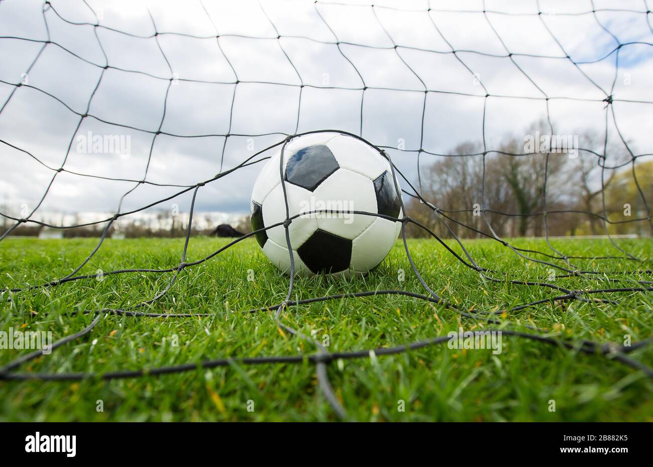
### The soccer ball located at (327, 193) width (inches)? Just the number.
8.7

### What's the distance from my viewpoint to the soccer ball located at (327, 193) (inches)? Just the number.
22.5

